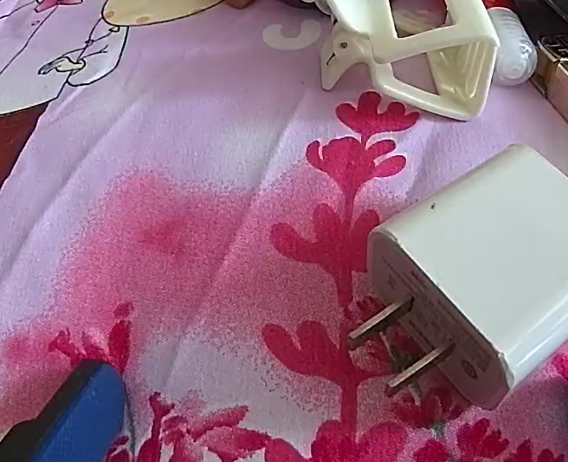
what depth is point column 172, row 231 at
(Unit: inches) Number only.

5.2

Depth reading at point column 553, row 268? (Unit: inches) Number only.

3.5

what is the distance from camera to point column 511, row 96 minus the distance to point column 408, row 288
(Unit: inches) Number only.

2.0

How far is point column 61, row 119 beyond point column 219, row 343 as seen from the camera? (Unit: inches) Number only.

1.9

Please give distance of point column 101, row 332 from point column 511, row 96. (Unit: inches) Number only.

5.3

